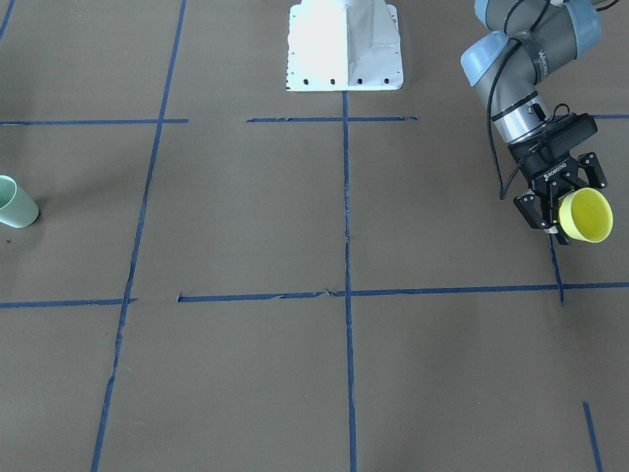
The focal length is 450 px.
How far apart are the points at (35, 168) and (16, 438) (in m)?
0.516
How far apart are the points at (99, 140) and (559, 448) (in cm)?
105.8
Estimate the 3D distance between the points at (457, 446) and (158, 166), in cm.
77.8
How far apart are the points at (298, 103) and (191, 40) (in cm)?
31.9
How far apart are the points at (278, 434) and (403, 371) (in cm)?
22.9
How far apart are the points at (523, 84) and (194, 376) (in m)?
0.695
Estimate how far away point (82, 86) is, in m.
1.003
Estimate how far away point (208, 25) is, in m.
1.089
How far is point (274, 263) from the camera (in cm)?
85.0
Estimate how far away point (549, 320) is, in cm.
83.3
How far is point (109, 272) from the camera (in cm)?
83.5
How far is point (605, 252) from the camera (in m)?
0.888
